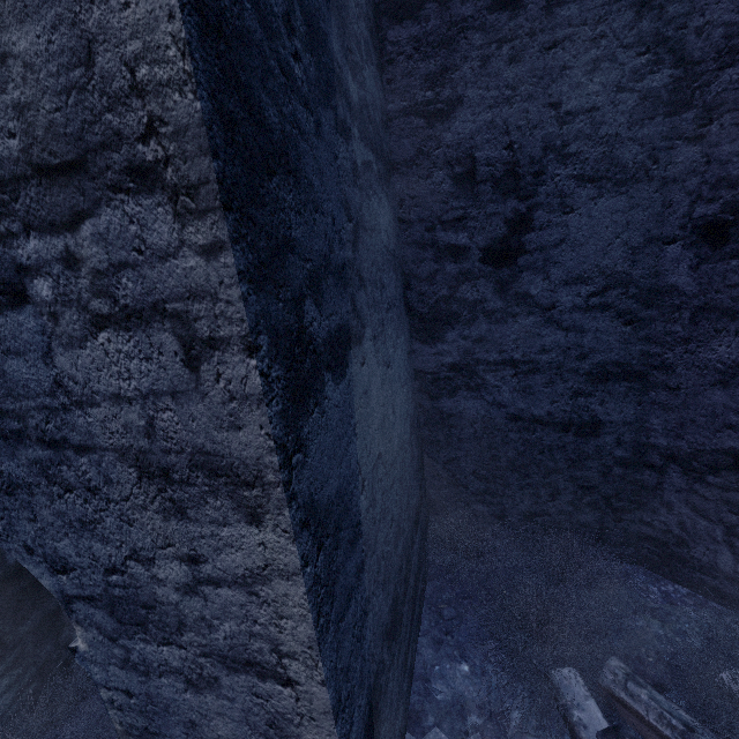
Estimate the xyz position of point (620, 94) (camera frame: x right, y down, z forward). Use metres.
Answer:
(1.70, -1.86, 2.50)

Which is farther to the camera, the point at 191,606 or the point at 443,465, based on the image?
the point at 443,465

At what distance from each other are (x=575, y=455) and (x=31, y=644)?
4.25 meters

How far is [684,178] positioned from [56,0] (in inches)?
131

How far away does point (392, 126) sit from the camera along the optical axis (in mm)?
2920

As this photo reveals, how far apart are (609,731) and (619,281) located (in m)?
2.86

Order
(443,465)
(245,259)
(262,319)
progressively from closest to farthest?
(245,259)
(262,319)
(443,465)

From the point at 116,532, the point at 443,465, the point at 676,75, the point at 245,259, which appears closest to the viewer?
the point at 245,259

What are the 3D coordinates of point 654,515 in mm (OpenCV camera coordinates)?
(2437, 1251, 3164)

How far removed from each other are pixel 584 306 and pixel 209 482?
2.94 meters

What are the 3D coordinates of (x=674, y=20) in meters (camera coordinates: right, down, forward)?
(1.92, -2.20, 2.33)

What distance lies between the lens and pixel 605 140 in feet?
8.49

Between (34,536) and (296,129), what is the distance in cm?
188

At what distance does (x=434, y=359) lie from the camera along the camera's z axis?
11.0ft

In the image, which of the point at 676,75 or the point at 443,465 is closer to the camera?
the point at 676,75

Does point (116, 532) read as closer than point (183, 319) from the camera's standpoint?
No

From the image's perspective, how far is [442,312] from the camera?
3221 millimetres

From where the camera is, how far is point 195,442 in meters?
1.13

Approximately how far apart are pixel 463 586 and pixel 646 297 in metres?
2.86

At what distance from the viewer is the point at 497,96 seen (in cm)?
268

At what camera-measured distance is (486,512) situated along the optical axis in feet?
12.0

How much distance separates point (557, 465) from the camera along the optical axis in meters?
3.33

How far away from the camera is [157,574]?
1354 mm
